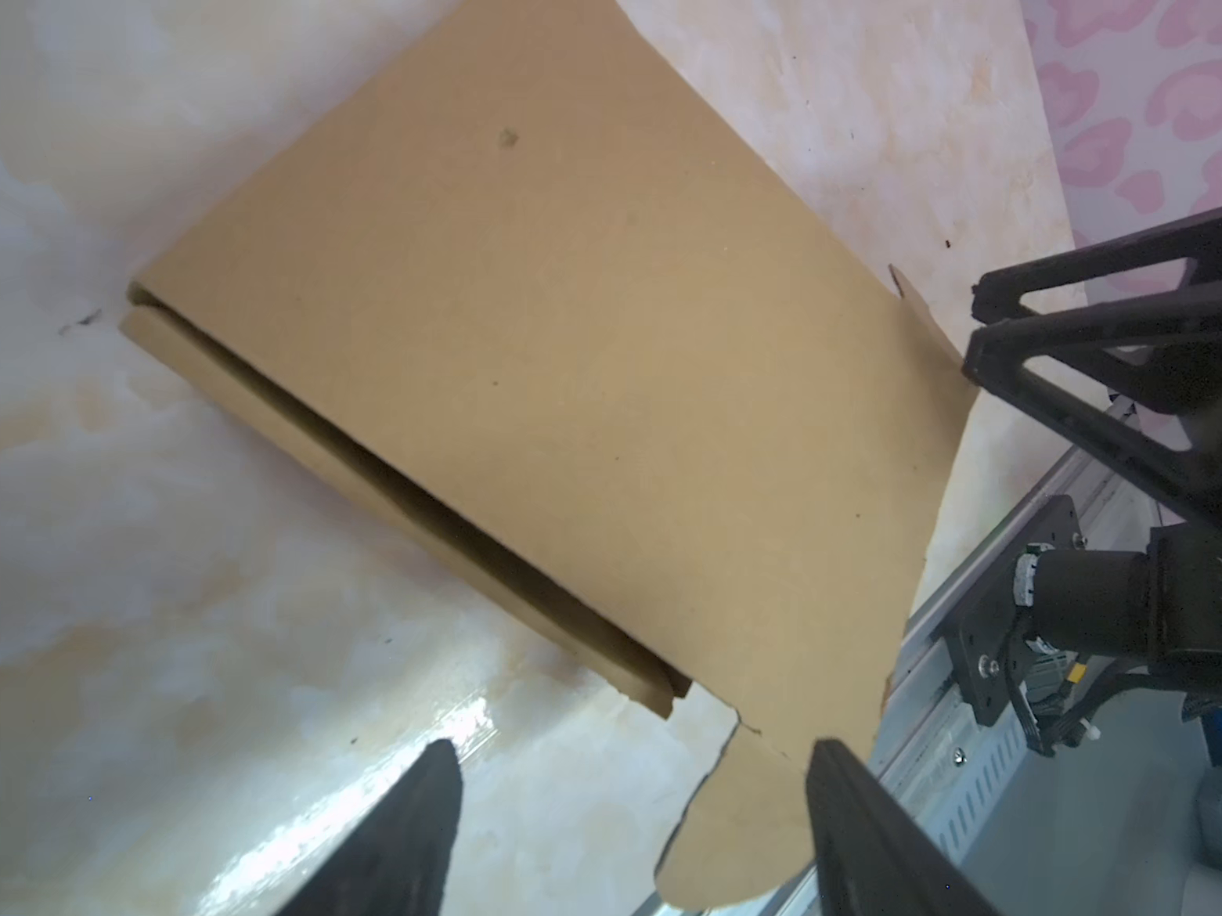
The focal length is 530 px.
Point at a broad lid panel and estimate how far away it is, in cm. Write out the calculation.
Position in the image: (551, 341)
Edges: (331, 111), (924, 561)
Apparent size = √((924 − 331)² + (561 − 111)²) = 744 px
True size ≈ 20.0 cm
Depth = focal length × true size / apparent size = 530 × 20.0 / 744 = 14.2 cm
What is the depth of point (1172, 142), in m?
0.470
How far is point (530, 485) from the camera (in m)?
0.121
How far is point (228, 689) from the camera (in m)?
0.141
